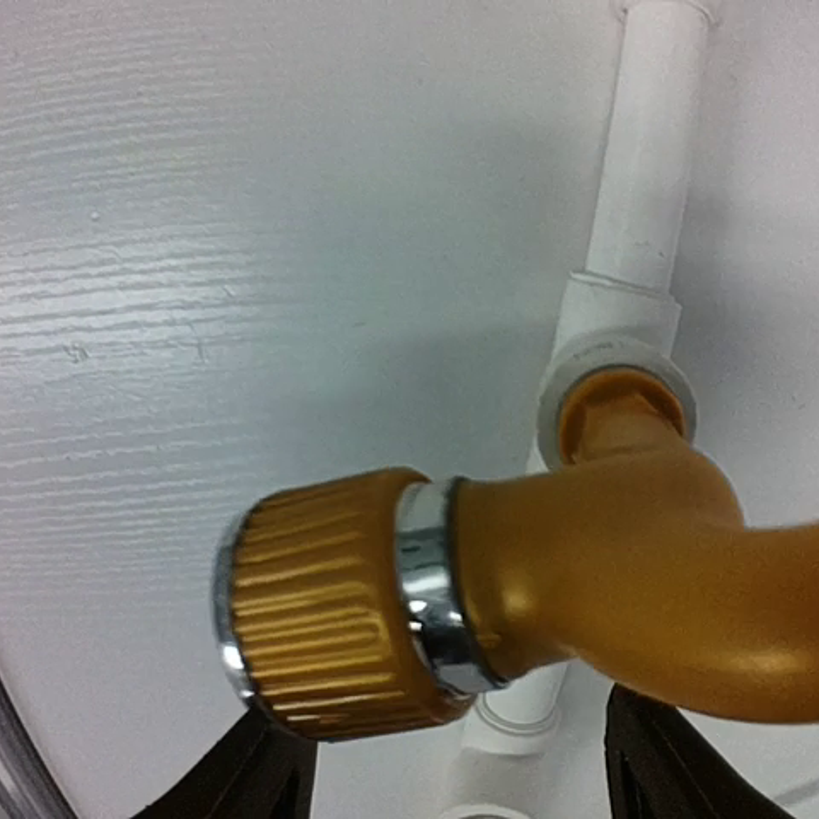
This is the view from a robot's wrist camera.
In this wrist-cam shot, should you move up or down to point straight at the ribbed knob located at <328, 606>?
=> up
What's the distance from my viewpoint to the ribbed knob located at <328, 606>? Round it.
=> 6 centimeters
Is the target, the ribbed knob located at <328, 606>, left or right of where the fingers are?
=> left
